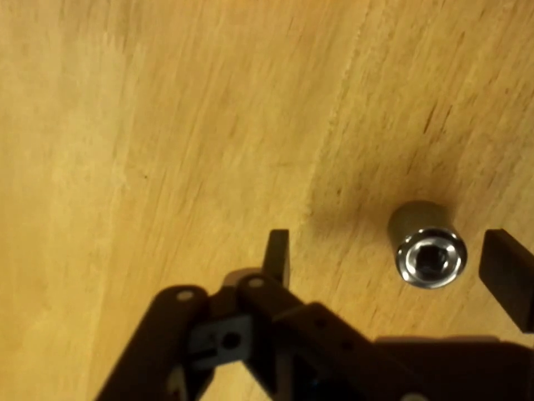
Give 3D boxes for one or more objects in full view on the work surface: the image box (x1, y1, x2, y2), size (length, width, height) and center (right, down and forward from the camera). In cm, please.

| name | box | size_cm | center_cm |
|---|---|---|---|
| silver metal socket | [388, 200, 467, 288] | [2.7, 2.5, 2.5] | [6.2, 1.5, 15.7] |

